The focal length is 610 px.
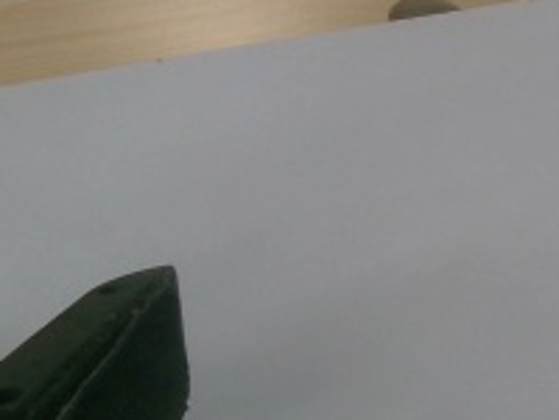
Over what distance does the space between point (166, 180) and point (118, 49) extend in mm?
111

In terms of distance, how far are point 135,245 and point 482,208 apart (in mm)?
130

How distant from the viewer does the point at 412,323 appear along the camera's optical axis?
0.660ft

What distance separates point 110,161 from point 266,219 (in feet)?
0.211

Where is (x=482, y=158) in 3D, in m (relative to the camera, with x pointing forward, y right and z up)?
(0.250, 0.086, 0.022)

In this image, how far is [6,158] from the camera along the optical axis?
245mm

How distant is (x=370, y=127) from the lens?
26.1 centimetres

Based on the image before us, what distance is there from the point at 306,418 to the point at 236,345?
0.108ft

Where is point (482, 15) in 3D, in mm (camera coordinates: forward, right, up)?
(315, 107, 103)

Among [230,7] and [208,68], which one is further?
[230,7]

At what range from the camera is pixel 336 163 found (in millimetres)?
247

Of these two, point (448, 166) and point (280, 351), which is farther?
point (448, 166)

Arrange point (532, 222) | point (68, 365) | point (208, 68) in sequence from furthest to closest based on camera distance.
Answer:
point (208, 68)
point (532, 222)
point (68, 365)

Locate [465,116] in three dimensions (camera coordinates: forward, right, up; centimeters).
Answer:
(26.6, 8.3, 4.2)

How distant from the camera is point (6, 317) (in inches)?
8.02

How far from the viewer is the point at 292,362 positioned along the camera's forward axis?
0.631 feet

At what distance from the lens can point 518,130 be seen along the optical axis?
10.28 inches

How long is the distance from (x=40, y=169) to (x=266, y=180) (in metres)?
0.082

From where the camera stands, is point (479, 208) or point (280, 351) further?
point (479, 208)

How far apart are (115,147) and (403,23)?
15.4cm

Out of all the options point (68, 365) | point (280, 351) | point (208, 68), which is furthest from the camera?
point (208, 68)

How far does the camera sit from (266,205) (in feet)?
0.765

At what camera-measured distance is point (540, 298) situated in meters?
0.206
